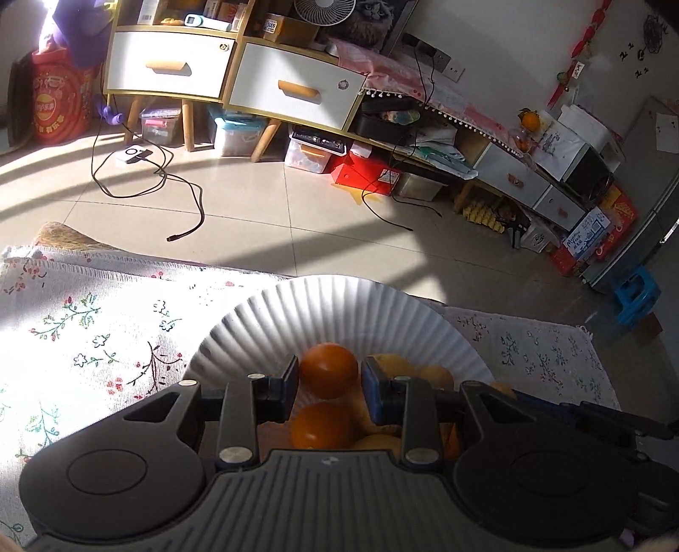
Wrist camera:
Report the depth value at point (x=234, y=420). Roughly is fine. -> 7 centimeters
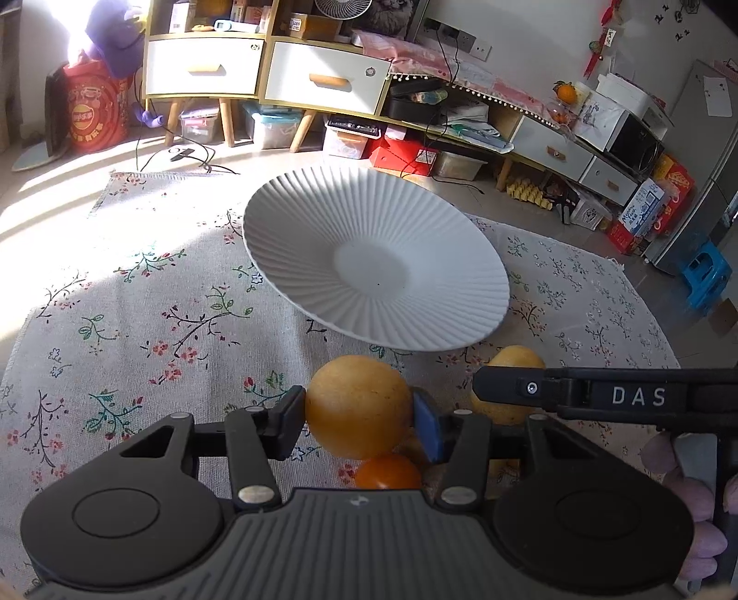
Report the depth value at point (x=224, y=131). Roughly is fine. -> 93 centimeters
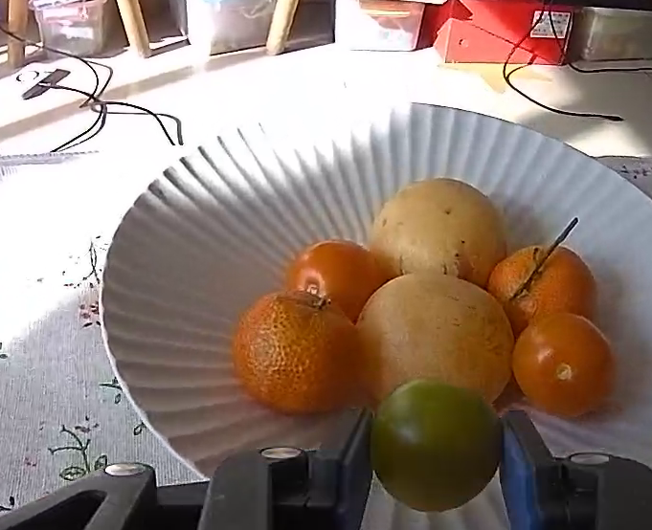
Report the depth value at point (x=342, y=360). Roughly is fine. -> 19 centimeters
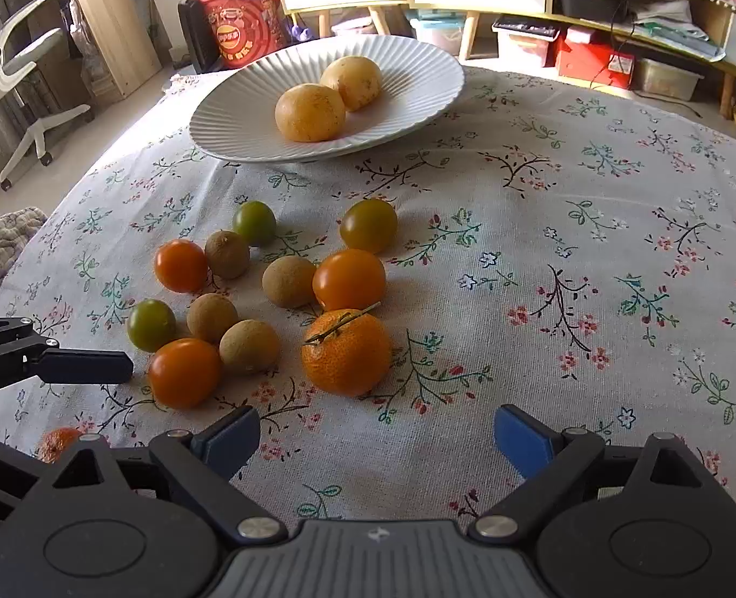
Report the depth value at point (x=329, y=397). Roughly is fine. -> 17 centimeters
